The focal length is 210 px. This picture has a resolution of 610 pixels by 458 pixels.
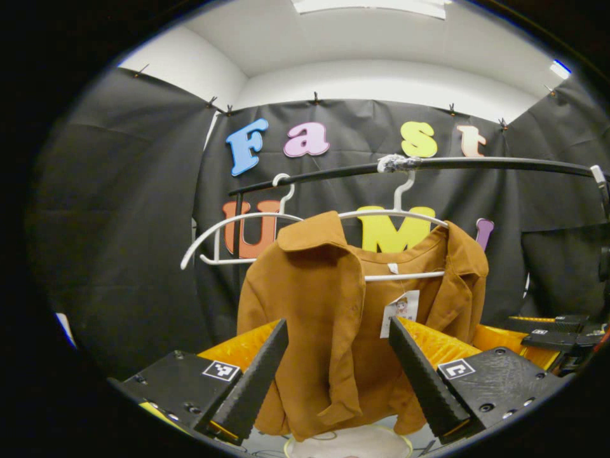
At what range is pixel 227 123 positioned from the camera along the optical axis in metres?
1.000

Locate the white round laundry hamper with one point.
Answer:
[348,442]

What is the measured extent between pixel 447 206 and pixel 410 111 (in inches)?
23.58

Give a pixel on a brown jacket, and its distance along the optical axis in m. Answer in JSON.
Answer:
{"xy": [328, 299], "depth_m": 0.220}

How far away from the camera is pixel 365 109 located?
0.838 meters

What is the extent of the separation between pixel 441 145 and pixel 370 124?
0.362m

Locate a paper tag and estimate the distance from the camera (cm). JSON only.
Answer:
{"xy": [400, 312], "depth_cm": 23.0}

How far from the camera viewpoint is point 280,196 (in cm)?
89.0

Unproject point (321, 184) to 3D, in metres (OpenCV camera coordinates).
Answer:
(0.069, -0.222, 0.867)

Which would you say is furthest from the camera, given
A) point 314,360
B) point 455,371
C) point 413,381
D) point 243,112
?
point 243,112

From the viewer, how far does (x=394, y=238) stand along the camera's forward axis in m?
0.749

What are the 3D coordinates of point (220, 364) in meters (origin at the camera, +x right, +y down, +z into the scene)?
(-0.042, 0.068, 0.067)

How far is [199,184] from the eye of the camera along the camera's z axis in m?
0.937

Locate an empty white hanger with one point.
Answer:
(204, 236)

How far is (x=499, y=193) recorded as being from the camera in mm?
602

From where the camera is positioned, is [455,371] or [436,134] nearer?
[455,371]

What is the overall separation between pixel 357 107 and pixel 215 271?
3.835 ft

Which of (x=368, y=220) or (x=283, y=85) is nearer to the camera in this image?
(x=368, y=220)

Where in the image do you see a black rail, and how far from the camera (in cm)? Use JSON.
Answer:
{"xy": [474, 163], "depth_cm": 16.6}

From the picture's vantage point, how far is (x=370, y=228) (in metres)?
0.780

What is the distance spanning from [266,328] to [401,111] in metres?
1.124

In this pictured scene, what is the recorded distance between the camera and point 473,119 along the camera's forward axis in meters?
0.652
